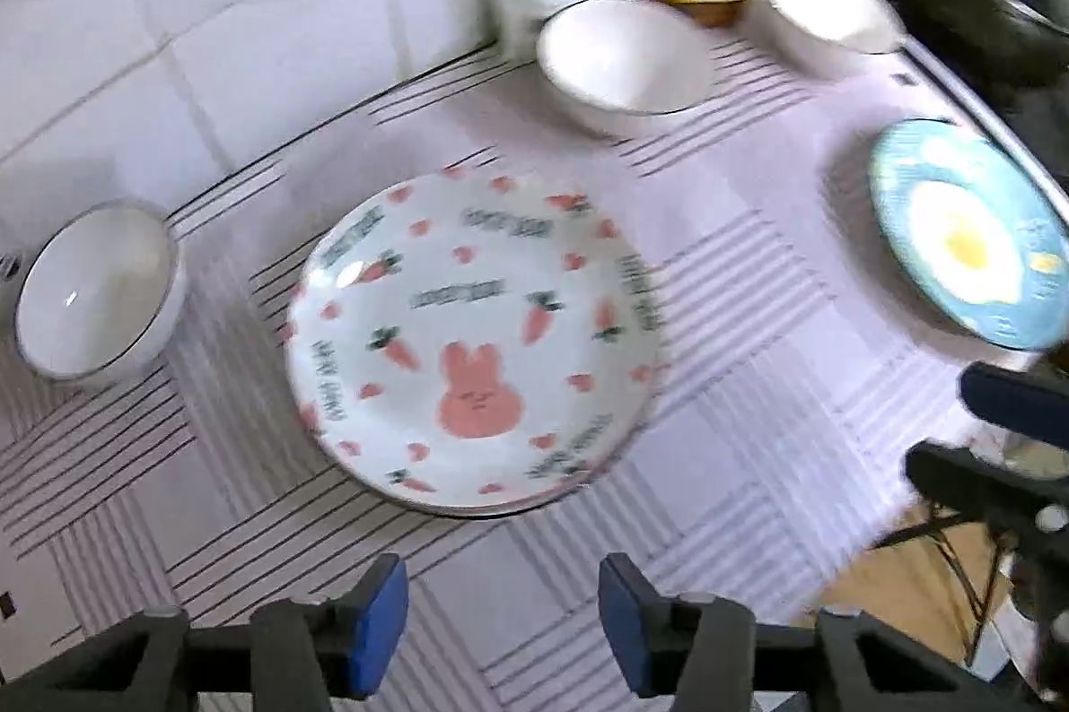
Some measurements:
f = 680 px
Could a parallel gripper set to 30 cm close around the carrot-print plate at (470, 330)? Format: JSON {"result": true}
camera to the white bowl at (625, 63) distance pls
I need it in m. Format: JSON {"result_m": 0.434}
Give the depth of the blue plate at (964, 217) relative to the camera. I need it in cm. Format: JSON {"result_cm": 40.6}
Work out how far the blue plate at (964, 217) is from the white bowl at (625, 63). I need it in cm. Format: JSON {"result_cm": 28.6}
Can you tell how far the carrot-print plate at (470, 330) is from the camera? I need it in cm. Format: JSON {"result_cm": 36.6}
